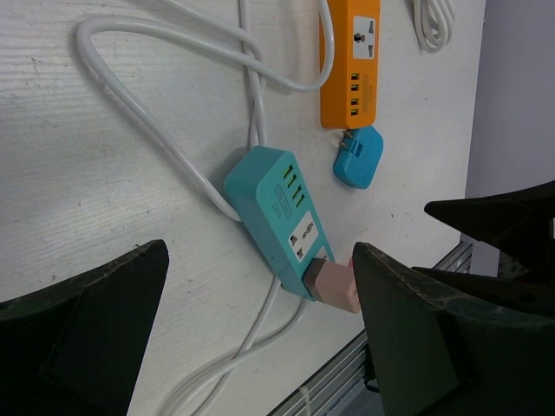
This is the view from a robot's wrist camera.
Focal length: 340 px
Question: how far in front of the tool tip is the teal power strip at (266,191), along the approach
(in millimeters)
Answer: 79 mm

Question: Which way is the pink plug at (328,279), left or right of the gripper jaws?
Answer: Right

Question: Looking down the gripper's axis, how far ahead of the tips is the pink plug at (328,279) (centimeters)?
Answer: 5.6 cm

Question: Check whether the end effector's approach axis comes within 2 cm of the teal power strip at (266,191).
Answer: No

